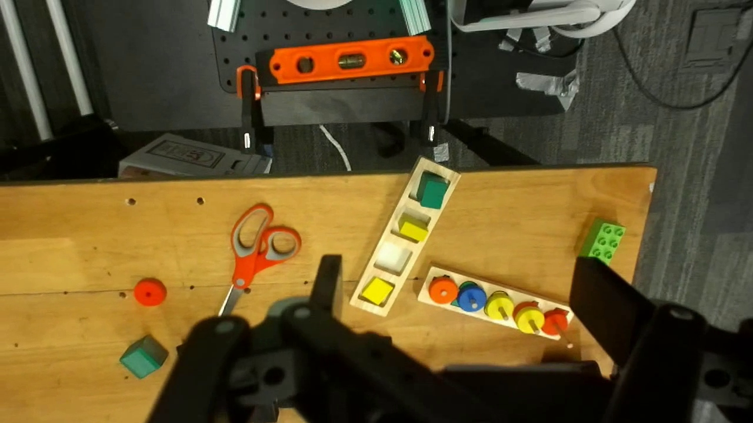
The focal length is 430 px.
In this photo, the way the blue disc at pixel (472,297) must go, left or right, to reach the orange disc at pixel (150,291) is left.
Left/right direction to push the wooden peg board at pixel (409,206) to the orange disc at pixel (150,291): left.
The vertical direction in the picture that takes the wooden peg board at pixel (409,206) to the blue disc at pixel (472,297) is down.
Toward the orange disc at pixel (150,291), the wooden peg board at pixel (409,206) must move in the image in this vertical direction: down.
